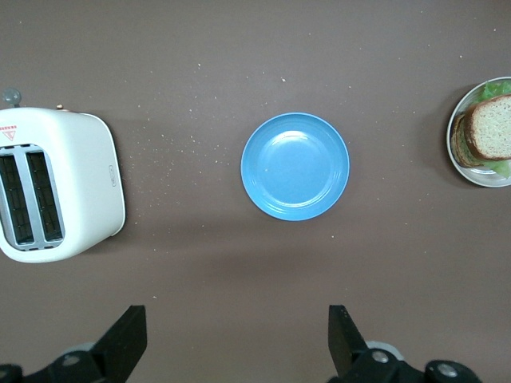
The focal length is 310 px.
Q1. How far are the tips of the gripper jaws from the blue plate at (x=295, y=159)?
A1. 442 millimetres

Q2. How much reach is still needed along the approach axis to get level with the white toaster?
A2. 268 millimetres

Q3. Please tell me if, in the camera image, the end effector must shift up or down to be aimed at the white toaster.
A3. up

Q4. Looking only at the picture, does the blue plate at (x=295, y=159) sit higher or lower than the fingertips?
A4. higher

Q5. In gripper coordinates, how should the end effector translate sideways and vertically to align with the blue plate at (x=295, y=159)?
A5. right 80 millimetres, then up 92 millimetres

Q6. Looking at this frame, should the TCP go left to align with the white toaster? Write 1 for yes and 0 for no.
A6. 1

